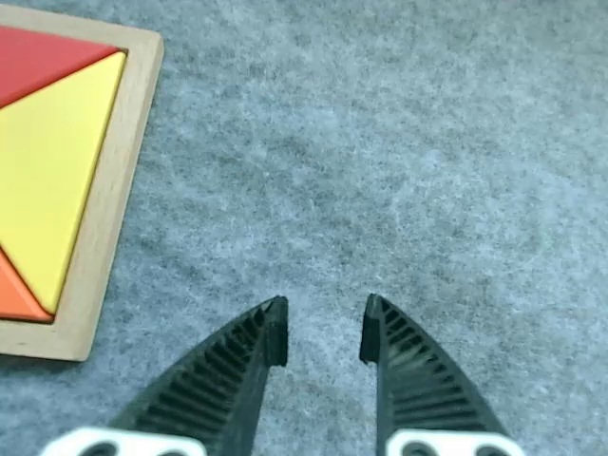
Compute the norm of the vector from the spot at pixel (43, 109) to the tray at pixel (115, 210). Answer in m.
0.044 metres
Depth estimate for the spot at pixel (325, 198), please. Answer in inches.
6.5 inches
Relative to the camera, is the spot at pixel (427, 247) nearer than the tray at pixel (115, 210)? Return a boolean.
false
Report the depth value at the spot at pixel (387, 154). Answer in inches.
6.9 inches
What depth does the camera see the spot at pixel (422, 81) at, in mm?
190 millimetres
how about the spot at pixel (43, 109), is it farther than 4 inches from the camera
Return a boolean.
true
